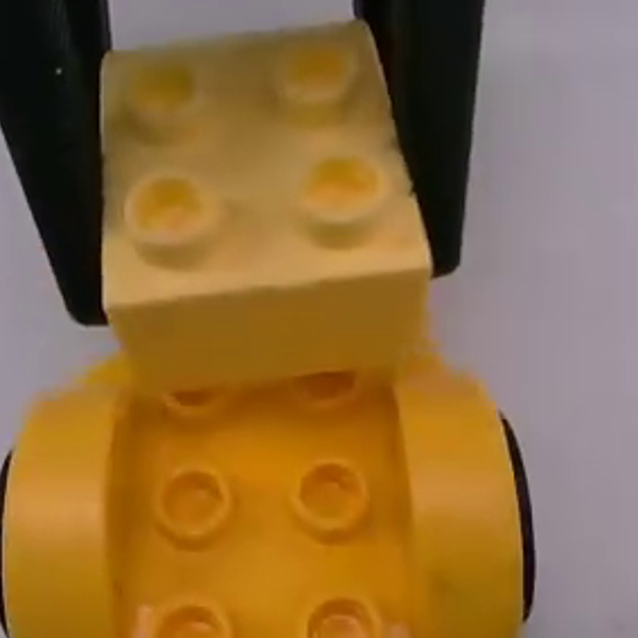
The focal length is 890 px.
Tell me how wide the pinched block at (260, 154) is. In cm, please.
About 3.1 cm.

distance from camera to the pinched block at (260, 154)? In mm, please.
About 93 mm.

